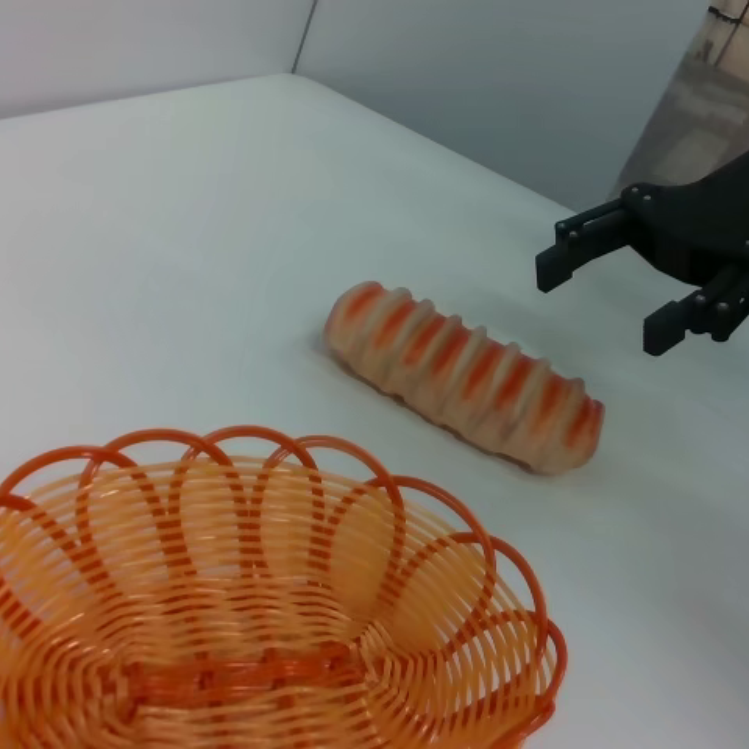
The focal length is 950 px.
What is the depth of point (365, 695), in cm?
29.2
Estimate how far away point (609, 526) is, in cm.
42.9
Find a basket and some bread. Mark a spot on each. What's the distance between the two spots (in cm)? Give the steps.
Basket: at (514, 629), depth ≈ 30.9 cm
Bread: at (464, 376), depth ≈ 43.6 cm
Difference in the image plane ≈ 8.3 cm
Depth difference = 43.6 - 30.9 = 12.7 cm
Distance = sqrt(difference in the image plane^2 + depth difference^2) = sqrt(8.3^2 + 12.7^2) = 15.2 cm
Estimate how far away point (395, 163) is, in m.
0.759
